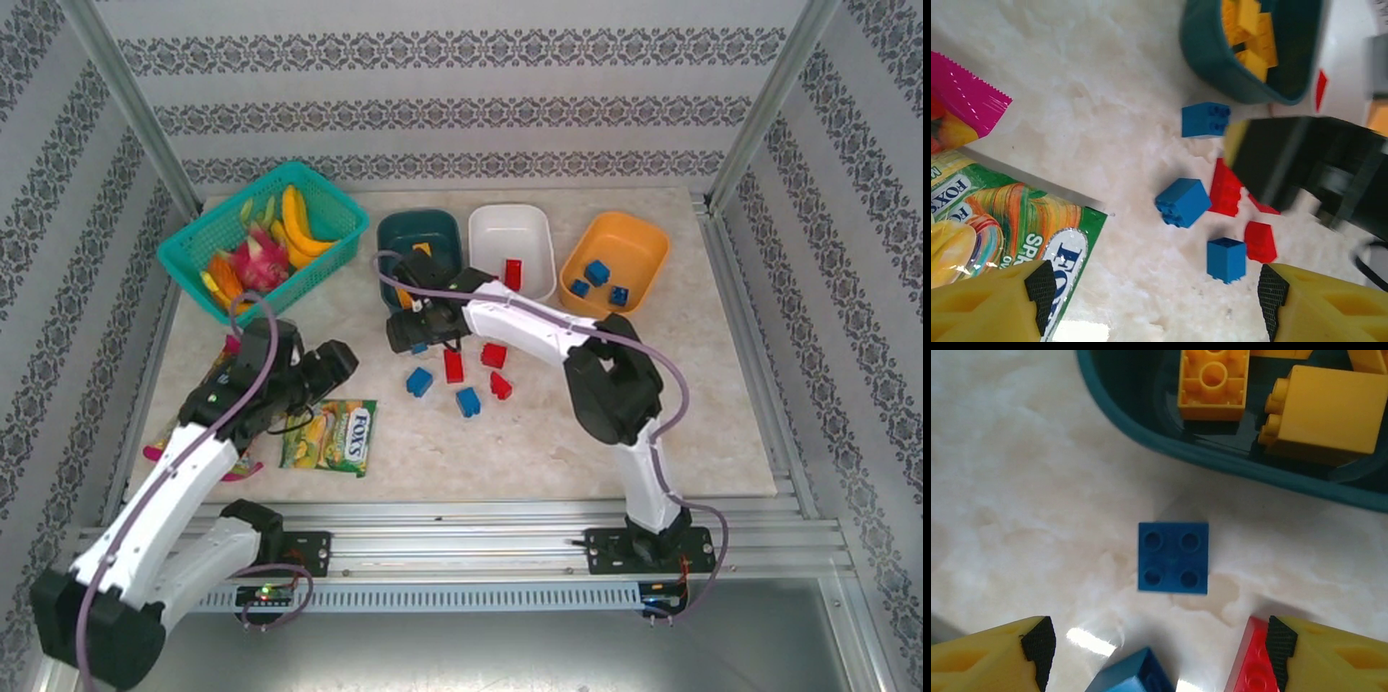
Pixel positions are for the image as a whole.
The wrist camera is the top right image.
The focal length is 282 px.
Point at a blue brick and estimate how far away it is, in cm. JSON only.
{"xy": [1226, 259], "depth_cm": 30.1}
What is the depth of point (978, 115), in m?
0.168
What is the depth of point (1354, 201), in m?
0.164
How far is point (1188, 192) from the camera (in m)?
0.265
